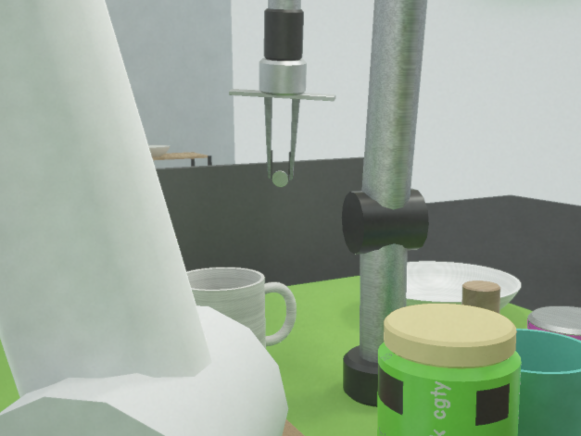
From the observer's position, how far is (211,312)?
34.8 centimetres

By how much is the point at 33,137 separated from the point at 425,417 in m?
0.249

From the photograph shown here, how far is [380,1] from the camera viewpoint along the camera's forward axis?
0.515 metres

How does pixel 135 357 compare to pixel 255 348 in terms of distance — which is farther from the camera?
pixel 255 348

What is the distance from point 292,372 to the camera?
653 mm

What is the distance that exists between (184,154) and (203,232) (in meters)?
1.667

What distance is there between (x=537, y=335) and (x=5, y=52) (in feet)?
1.344

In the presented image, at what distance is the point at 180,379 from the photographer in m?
0.276

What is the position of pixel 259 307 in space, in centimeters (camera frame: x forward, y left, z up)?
(63.2, 2.8, -8.3)

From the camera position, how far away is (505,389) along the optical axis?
37.3 cm

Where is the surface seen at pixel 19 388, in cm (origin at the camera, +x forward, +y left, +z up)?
(28.2, 11.2, -7.0)

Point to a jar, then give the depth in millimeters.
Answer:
(448,376), 366 millimeters

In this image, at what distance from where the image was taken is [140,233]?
0.273 m

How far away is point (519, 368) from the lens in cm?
38.4

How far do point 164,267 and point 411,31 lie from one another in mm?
317

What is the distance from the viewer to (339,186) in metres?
1.092

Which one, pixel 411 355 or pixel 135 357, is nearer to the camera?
pixel 135 357
